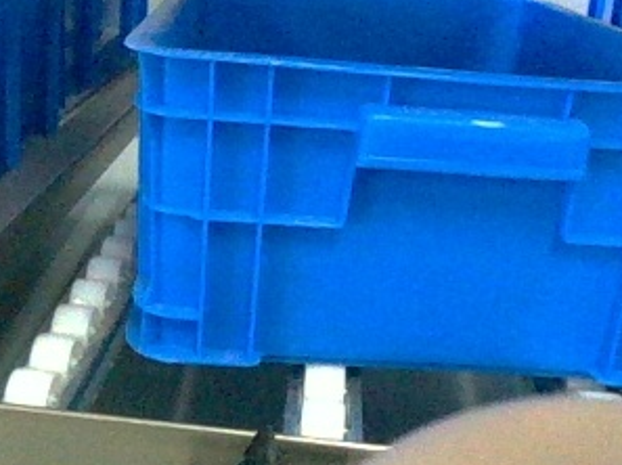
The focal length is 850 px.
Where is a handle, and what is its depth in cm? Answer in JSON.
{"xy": [480, 145], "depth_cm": 38.3}
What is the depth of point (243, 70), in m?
0.380
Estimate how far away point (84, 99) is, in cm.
84.9
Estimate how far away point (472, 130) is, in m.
0.381
